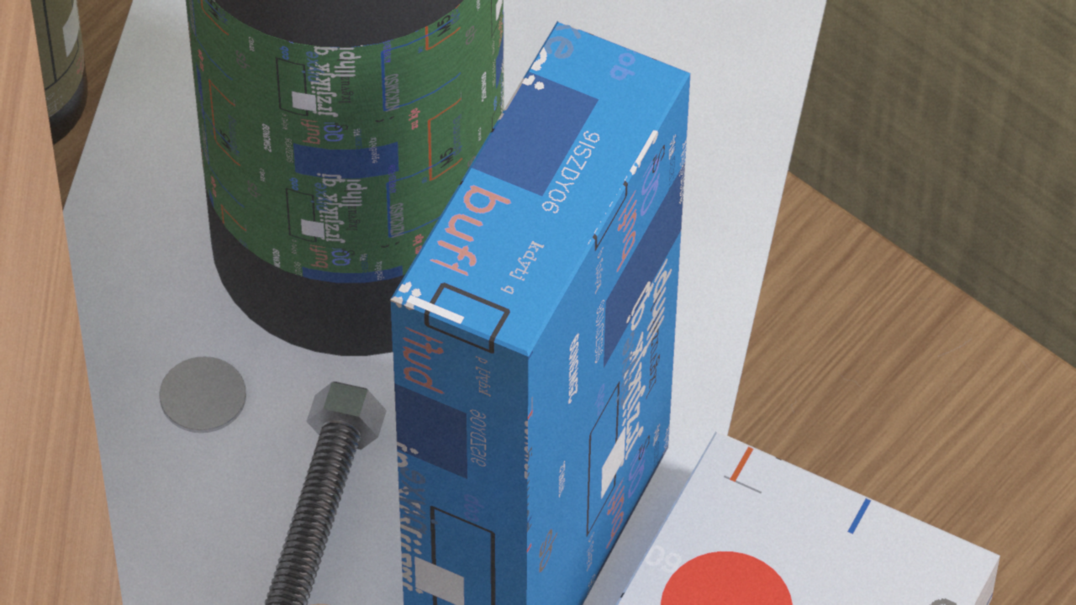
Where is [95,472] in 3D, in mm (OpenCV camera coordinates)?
(-102, 39, 1014)

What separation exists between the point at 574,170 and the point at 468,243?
3.4 cm

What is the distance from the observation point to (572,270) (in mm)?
1093

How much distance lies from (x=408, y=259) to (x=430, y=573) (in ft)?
0.355

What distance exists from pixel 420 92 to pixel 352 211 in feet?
0.176

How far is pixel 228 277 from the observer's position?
4.280 feet

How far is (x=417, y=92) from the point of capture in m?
1.198

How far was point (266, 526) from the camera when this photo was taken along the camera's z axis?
1.271 m

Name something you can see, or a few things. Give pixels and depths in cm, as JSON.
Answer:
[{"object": "bolt", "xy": [324, 485], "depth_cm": 126.1}]

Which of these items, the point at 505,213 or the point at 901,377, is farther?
the point at 901,377

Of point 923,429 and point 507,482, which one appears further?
point 923,429

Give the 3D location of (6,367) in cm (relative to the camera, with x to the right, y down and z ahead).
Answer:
(-10.4, 1.3, 86.2)

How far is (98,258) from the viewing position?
4.331ft

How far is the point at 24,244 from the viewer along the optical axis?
88.0 centimetres

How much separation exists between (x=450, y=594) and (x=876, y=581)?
12.1 cm

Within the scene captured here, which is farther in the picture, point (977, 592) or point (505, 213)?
point (977, 592)

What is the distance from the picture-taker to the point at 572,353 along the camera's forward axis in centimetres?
112.4

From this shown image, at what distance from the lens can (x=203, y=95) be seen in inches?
48.55
